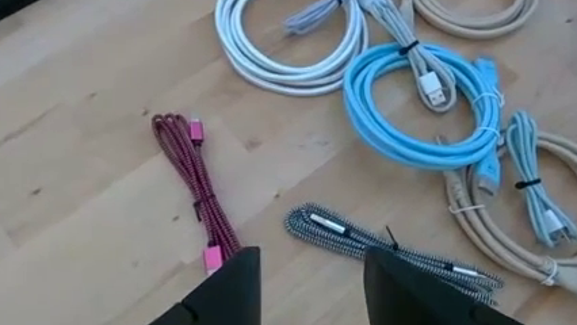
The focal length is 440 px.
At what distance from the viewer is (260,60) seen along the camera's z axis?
15.76 inches

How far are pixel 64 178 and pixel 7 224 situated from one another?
5.6cm

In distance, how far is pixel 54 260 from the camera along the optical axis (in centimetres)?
33.0

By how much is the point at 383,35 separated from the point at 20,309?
1.291ft

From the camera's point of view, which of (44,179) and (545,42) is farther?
(545,42)

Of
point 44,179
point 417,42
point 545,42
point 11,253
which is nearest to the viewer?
point 11,253

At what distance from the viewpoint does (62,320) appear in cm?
31.4

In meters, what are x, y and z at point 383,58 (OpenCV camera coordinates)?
(0.086, -0.093, 0.405)

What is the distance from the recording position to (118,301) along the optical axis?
1.058ft

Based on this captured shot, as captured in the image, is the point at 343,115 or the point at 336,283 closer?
the point at 336,283

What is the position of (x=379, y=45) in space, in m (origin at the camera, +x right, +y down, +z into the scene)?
(0.083, -0.107, 0.411)

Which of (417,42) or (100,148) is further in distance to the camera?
(417,42)

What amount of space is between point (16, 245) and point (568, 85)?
0.51m

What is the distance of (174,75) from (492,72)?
0.957 feet

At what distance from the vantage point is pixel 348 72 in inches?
15.02

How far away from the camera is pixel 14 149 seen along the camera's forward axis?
36.3 cm

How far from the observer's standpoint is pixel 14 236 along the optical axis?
33.5cm

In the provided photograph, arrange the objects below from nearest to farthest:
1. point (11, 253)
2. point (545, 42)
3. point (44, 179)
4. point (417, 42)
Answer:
point (11, 253) < point (44, 179) < point (417, 42) < point (545, 42)

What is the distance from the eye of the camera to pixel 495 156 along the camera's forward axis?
1.166 ft

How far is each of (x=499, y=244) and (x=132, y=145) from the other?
30.9cm

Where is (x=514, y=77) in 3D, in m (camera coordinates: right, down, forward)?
(0.213, -0.080, 0.425)

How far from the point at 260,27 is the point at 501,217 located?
275 mm

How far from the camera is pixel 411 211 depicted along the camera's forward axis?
366mm
